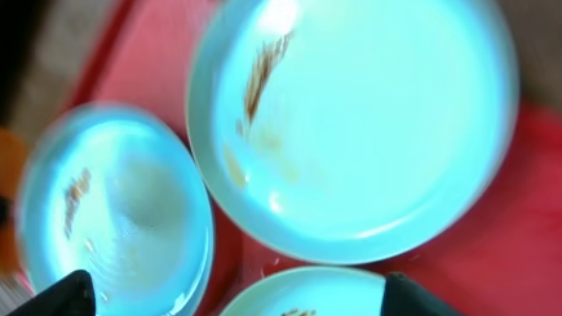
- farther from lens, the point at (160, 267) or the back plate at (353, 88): the point at (160, 267)
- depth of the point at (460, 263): 9.5in
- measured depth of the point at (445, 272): 9.6in
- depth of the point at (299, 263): 10.7in
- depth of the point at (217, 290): 11.4in
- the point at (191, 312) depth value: 11.2in
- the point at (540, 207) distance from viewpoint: 9.1in
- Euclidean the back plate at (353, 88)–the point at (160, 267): 7.3in
